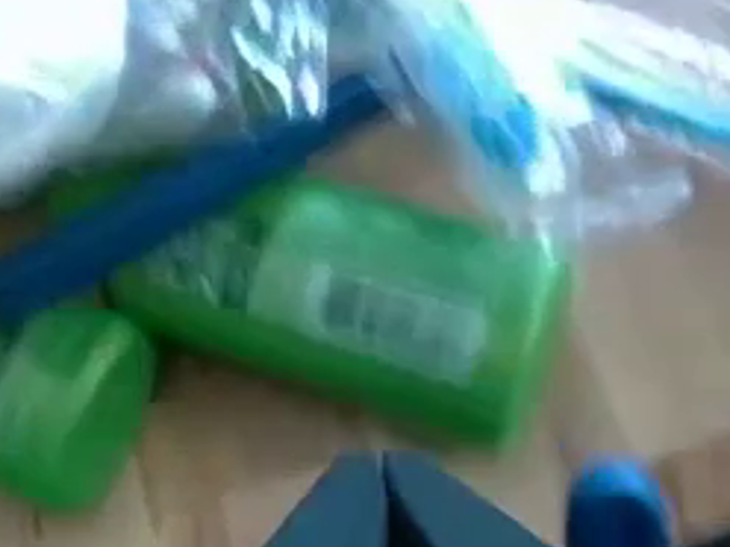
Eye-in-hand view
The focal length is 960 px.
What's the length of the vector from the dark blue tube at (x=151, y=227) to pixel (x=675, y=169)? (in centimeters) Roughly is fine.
about 10 centimeters
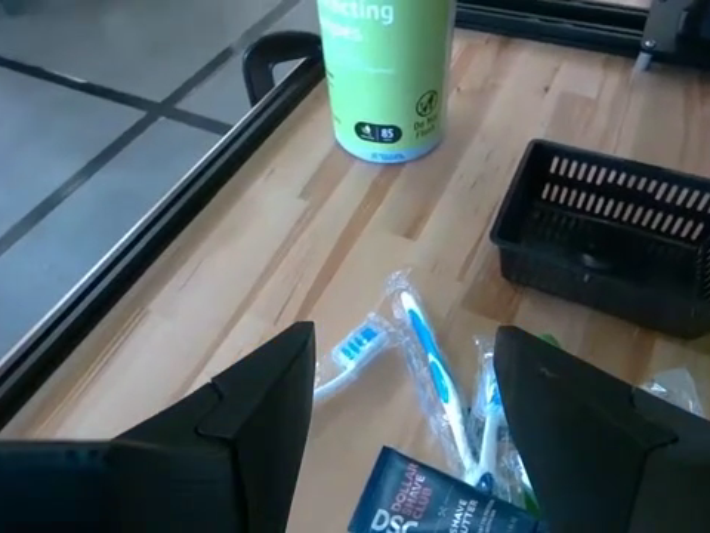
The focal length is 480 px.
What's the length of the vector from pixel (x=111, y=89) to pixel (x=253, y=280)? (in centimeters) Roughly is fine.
about 218 centimeters
